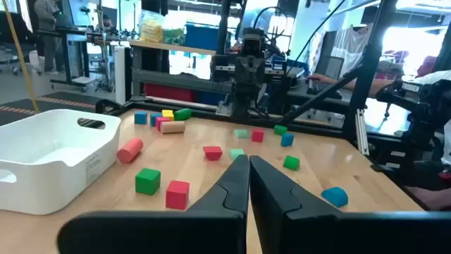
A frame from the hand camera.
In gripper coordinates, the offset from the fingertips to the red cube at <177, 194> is 3.3 in to the left, 5.9 in down and 7.4 in forward.
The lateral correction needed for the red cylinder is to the left.
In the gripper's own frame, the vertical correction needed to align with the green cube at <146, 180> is 5.7 in down.
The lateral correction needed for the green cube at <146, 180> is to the left.
